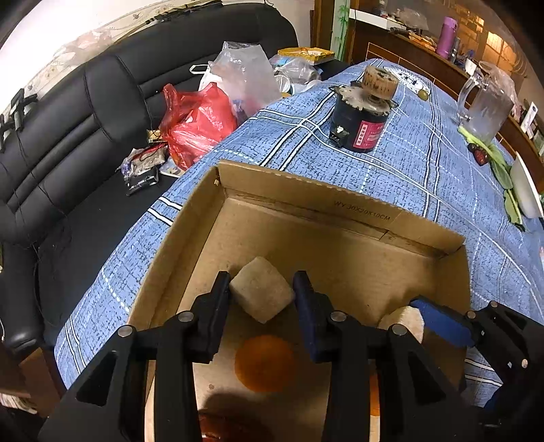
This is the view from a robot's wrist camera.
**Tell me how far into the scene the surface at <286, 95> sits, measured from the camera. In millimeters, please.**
668 mm.

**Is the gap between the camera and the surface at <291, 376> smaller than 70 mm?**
Nope.

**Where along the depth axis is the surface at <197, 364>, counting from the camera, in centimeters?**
10.2 cm.

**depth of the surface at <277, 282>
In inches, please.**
4.2 in.

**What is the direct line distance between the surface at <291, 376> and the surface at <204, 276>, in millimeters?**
82 mm.

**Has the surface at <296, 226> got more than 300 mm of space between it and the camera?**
Nope.

